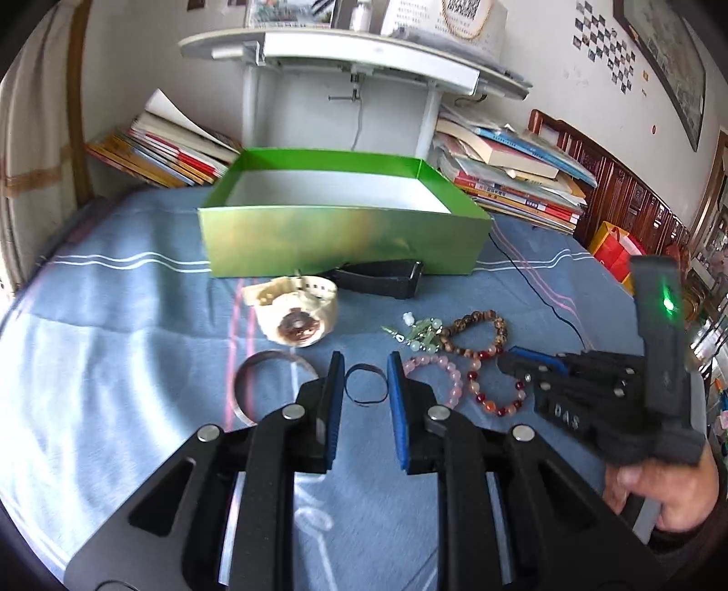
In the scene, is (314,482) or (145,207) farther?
(145,207)

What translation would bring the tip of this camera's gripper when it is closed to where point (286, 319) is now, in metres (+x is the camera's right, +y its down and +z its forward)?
(-0.051, -0.014, 0.050)

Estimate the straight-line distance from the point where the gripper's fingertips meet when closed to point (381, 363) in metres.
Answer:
0.072

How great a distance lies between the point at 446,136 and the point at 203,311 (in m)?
0.478

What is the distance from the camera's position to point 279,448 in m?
0.061

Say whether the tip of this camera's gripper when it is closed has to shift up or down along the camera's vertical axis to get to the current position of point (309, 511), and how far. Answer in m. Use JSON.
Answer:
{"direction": "down", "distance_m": 0.085}

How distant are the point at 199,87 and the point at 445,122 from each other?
491 mm

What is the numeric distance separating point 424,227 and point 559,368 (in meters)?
0.166

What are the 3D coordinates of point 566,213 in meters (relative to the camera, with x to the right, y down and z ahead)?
(0.414, -0.152, 0.448)

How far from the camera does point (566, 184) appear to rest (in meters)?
0.419

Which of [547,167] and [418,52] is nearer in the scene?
[418,52]

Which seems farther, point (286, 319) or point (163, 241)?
point (163, 241)

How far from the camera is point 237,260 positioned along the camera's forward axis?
0.749 ft

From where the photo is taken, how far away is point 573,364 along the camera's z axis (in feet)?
0.526

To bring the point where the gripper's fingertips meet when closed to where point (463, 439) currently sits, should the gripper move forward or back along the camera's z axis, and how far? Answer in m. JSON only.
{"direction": "back", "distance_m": 0.065}

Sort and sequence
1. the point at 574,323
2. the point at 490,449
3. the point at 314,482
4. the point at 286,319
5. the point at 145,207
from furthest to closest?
the point at 145,207 > the point at 574,323 > the point at 286,319 > the point at 314,482 > the point at 490,449

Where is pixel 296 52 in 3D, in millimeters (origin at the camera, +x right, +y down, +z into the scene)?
(-68, -238, 202)

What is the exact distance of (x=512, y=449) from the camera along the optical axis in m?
0.058

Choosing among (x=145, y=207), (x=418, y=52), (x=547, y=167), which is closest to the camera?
(x=418, y=52)

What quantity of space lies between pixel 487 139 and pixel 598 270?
323 millimetres

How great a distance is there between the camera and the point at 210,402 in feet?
0.491

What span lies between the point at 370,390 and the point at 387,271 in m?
0.109

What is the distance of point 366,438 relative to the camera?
0.153m

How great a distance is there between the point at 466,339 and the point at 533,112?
691 mm

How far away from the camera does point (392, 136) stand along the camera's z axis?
0.542m

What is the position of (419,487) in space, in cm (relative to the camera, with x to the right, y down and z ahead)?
(3.2, 11.7, 13.1)

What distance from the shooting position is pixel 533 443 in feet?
0.187
